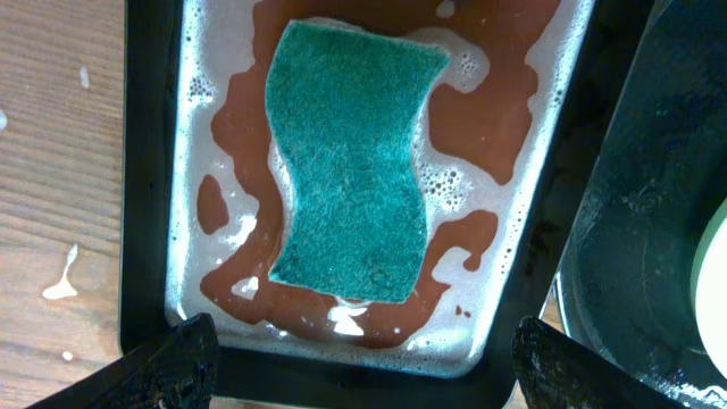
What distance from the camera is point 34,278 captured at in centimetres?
19.8

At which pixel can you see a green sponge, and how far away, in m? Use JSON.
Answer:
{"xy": [353, 170], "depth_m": 0.176}

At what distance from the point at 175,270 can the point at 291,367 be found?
0.079 meters

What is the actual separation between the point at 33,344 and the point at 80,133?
13.0 centimetres

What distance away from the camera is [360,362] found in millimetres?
206

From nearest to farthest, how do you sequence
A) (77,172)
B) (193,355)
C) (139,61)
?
(193,355) → (139,61) → (77,172)

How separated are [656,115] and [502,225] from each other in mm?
92

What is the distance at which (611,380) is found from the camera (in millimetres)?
62

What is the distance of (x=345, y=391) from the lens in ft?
0.625

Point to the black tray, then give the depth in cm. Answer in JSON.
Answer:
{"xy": [636, 227], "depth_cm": 19.6}

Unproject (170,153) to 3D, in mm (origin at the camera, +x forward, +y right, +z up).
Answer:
(172, -92, 24)

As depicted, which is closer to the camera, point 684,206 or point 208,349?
point 208,349

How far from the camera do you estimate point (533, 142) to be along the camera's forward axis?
178 millimetres

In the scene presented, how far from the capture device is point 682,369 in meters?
0.220

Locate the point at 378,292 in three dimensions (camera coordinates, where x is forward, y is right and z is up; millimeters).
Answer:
(195, 6, -46)

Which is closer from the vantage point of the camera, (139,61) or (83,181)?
(139,61)

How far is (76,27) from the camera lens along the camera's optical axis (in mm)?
165

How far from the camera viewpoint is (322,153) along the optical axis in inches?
6.82

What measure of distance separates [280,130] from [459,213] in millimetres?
96
